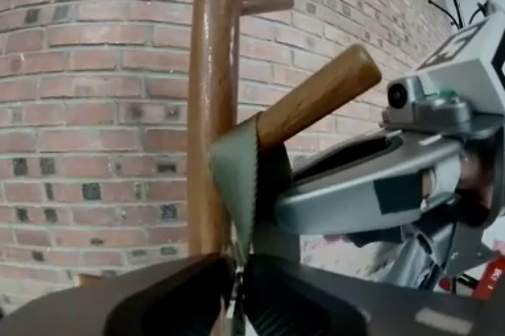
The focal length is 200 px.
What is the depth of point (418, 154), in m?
0.072
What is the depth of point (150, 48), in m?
0.379
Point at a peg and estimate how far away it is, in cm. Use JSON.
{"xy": [321, 95], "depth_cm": 7.0}
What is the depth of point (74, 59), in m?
0.327
